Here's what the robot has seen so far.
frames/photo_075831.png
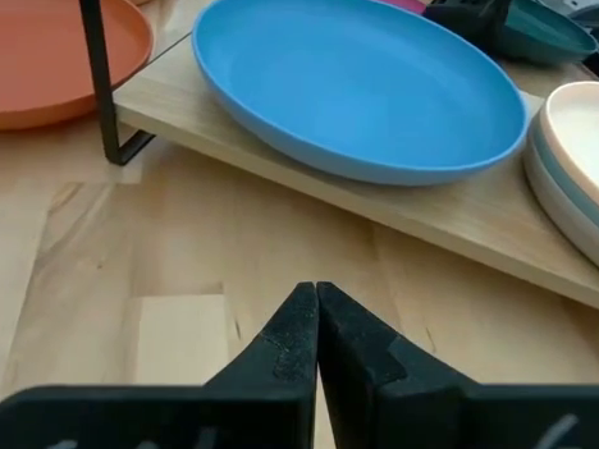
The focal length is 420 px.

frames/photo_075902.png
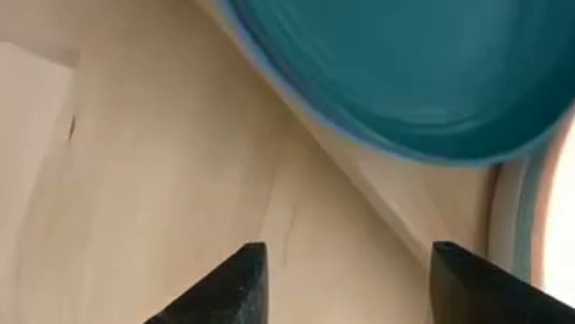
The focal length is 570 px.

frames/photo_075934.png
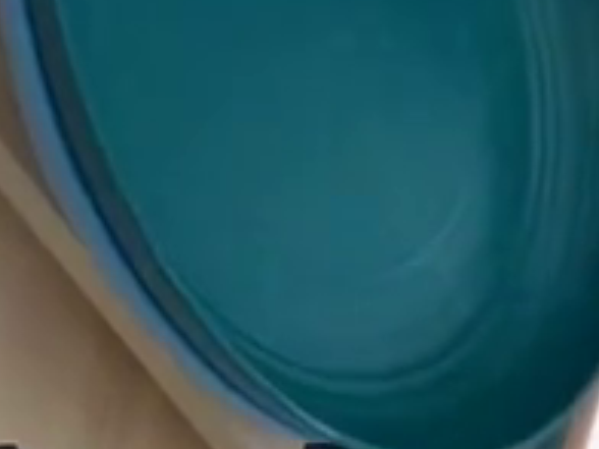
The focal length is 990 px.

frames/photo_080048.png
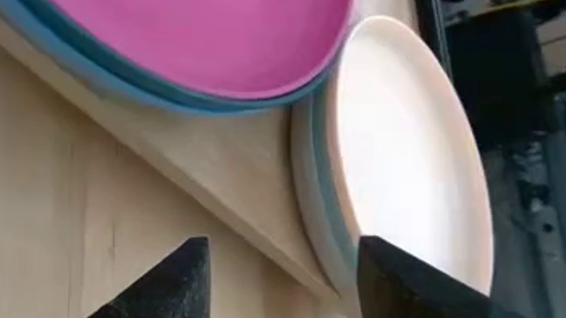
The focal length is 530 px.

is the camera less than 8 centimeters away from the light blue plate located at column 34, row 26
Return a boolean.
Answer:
false
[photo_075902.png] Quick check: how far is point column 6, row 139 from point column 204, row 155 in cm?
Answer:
7.3 centimeters
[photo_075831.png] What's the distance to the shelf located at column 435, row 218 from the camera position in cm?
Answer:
21.2 centimeters
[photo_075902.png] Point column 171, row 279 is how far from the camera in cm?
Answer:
22.7 centimeters
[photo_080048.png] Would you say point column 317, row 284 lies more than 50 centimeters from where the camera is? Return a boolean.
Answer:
false
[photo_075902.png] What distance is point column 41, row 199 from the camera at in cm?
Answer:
20.1 centimeters
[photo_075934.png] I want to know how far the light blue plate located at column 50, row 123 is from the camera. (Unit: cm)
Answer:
16.0 centimeters
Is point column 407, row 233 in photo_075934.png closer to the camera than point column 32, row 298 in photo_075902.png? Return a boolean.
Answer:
false
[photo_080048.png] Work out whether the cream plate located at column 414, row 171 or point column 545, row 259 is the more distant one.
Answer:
point column 545, row 259
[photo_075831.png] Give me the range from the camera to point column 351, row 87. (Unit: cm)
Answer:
27.1 centimeters
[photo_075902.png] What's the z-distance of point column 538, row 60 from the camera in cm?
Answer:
22.2 centimeters
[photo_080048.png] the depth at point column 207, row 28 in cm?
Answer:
19.6 centimeters
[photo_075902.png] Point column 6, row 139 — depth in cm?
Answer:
19.5 centimeters
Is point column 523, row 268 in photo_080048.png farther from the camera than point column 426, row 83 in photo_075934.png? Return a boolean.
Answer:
true
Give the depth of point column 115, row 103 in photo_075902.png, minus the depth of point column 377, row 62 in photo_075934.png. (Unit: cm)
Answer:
-3.7 centimeters
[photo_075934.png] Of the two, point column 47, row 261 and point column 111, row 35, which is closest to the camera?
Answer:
point column 111, row 35
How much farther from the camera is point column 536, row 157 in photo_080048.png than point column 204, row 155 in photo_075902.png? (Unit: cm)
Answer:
270.9 centimeters
